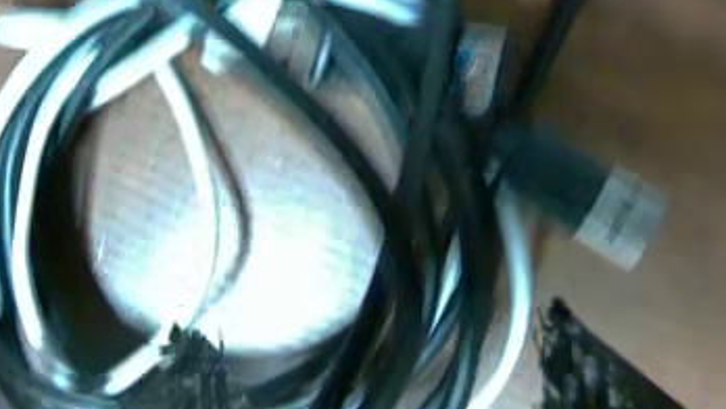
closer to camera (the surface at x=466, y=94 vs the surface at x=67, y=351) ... surface at x=466, y=94
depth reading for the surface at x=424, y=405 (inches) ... 5.8
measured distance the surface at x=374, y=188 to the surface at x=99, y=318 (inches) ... 3.1
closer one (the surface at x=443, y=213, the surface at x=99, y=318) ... surface at x=443, y=213
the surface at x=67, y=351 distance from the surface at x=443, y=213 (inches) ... 3.7
